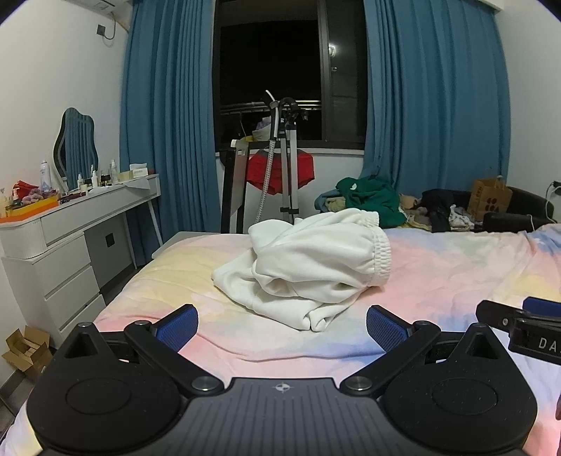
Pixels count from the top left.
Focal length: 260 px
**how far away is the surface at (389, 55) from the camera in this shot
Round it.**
around 1.4 m

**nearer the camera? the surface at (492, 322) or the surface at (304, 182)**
the surface at (492, 322)

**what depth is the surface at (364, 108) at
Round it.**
around 1.8 m

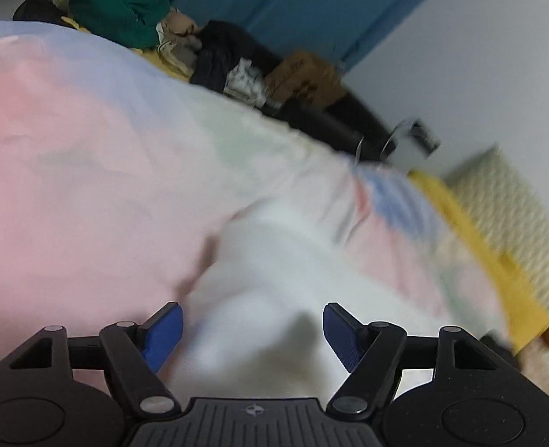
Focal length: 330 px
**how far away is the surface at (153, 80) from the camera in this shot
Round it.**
around 0.4 m

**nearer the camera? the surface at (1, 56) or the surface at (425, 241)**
the surface at (1, 56)

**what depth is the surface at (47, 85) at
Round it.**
around 0.2 m

